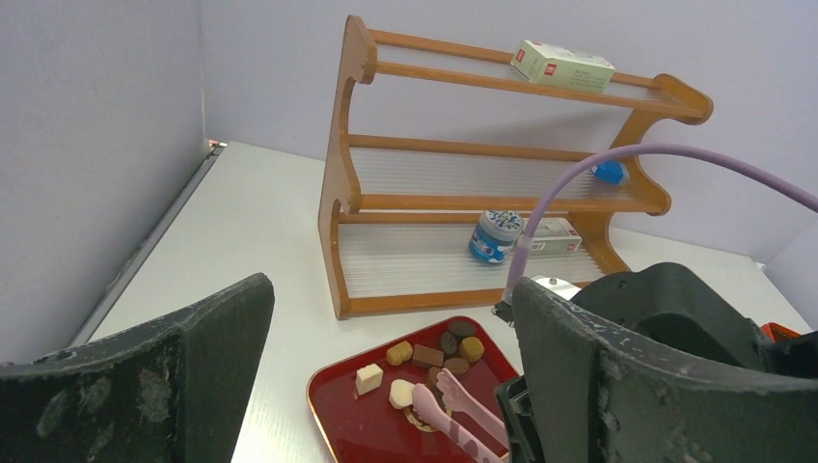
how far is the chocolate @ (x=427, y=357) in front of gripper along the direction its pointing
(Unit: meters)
0.118 m along the approach axis.

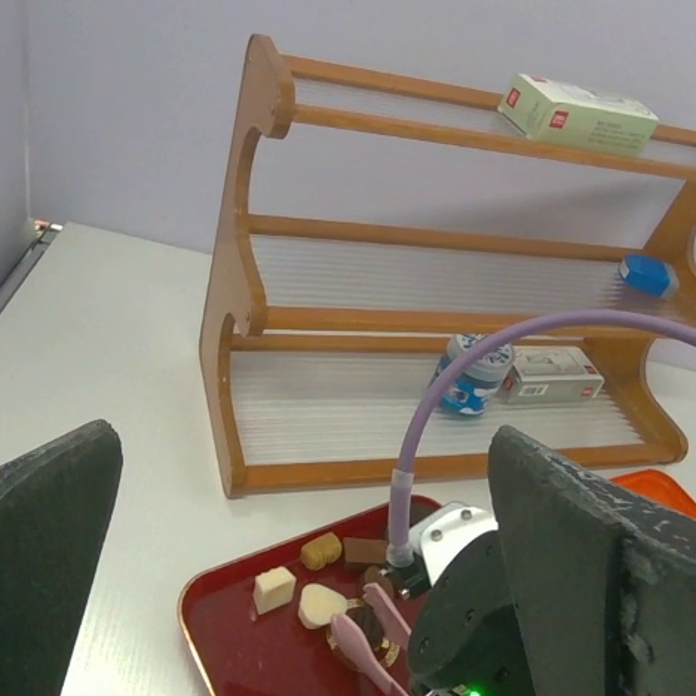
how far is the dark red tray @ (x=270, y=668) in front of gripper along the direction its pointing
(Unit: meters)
0.029 m along the approach axis.

